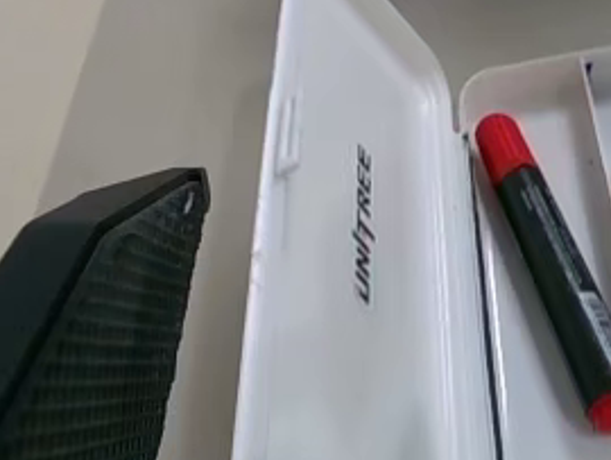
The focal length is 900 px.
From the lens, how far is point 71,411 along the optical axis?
0.235 feet

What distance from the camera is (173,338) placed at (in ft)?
0.314

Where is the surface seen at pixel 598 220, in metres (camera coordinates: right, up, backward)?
(0.089, 0.002, -0.263)

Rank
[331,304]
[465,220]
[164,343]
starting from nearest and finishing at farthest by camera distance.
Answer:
[164,343], [331,304], [465,220]

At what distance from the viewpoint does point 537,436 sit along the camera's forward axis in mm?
234

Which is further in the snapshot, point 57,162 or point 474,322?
point 57,162

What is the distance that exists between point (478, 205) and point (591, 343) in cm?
6.6

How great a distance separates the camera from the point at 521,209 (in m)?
0.263

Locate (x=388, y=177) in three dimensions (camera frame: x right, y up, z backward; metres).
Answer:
(0.023, 0.015, -0.249)

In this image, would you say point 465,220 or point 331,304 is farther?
point 465,220

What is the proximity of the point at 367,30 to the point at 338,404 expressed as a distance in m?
0.127

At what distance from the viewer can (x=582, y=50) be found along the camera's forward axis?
31.0cm

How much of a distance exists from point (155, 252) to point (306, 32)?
6.06 inches

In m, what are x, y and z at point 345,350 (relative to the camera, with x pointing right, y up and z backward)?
(0.009, -0.026, -0.201)

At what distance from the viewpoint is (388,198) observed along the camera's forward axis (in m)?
0.245

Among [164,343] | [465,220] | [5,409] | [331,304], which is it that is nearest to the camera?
[5,409]

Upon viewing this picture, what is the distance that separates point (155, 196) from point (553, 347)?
179mm

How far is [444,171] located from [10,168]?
0.183 metres

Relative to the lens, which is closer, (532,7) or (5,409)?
(5,409)

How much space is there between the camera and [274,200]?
0.632 ft

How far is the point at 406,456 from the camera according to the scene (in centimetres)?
20.6

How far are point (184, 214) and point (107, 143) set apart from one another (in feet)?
0.873

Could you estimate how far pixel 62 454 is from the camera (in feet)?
0.231
